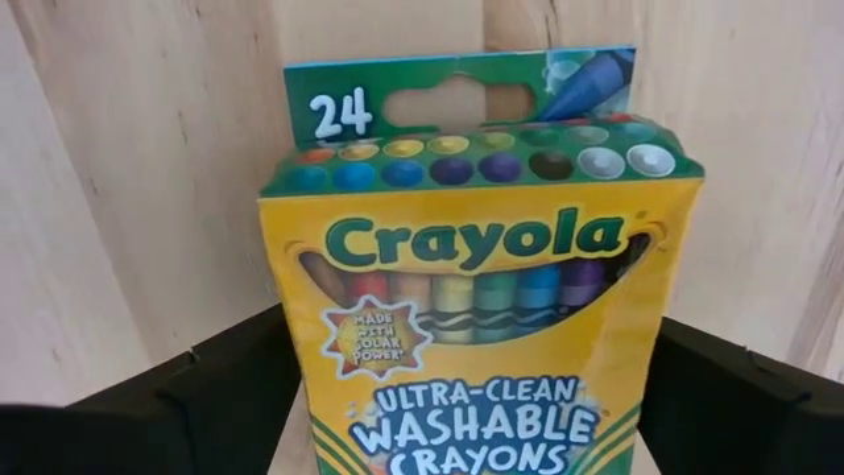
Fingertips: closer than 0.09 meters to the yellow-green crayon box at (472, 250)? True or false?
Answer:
true
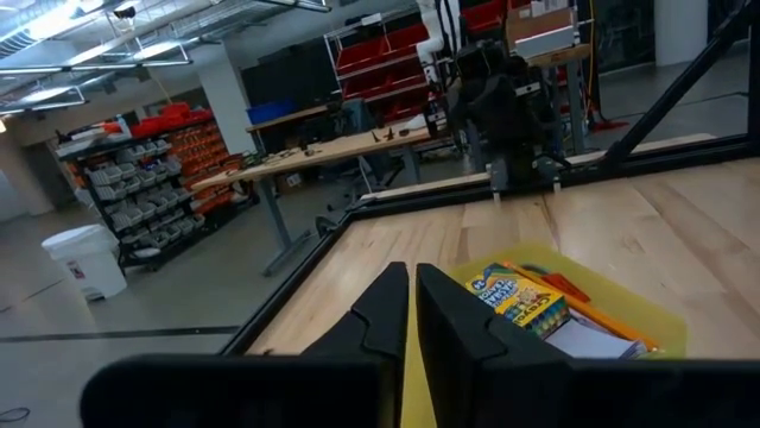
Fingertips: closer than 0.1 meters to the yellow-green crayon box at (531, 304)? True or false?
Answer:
false
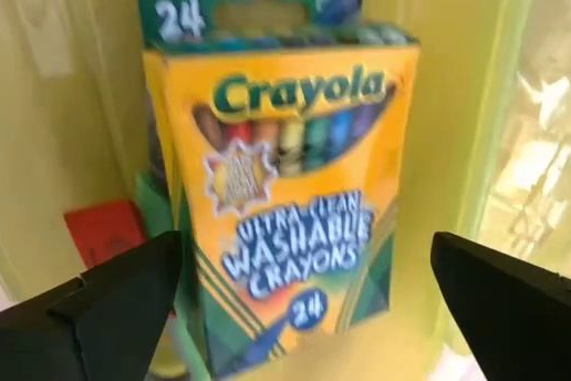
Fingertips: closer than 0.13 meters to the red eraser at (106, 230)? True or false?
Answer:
true
